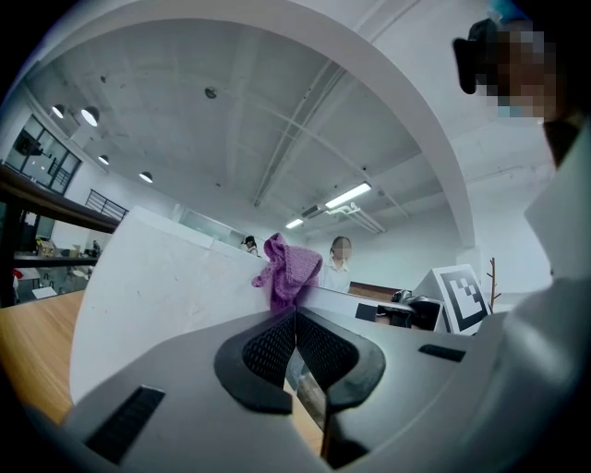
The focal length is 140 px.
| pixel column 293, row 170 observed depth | 3.38 m |
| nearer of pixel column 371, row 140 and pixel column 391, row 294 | Pixel column 371, row 140 |
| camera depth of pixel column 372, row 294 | 3.05 m |
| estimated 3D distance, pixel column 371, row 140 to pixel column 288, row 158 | 1.72 m |
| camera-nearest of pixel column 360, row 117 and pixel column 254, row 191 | Pixel column 360, row 117 |
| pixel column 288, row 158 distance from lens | 2.84 m |
